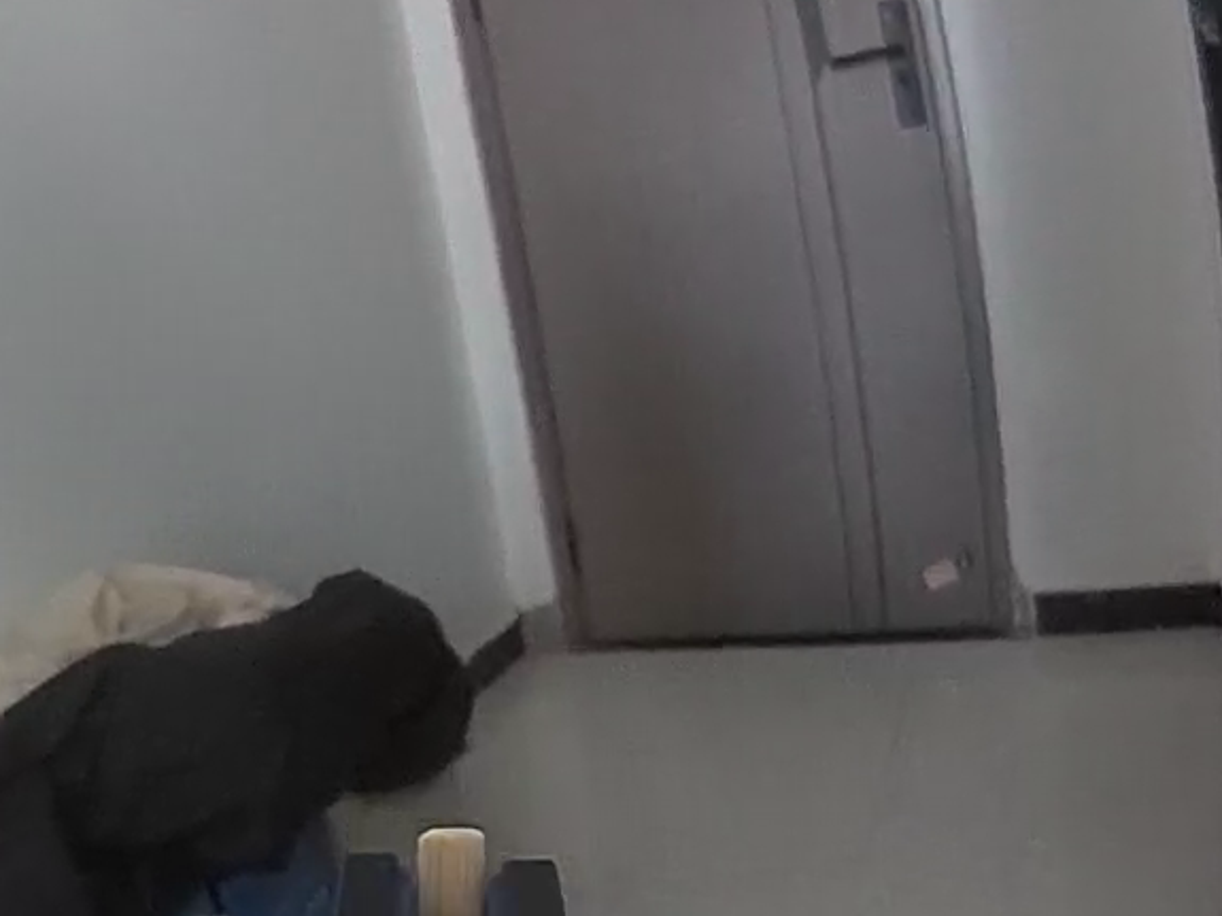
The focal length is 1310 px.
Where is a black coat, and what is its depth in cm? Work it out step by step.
Pixel: (69, 825)
Opposite edges: (89, 655), (218, 877)
Size in the image = sqrt((218 - 89)^2 + (877 - 655)^2) = 257 px
Actual size: about 21.7 cm
Distance = focal length * actual size / size in the image = 1310 * 21.7 / 257 = 110.6 cm
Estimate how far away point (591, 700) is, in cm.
228.0
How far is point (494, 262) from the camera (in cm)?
237.5
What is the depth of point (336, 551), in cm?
197.3
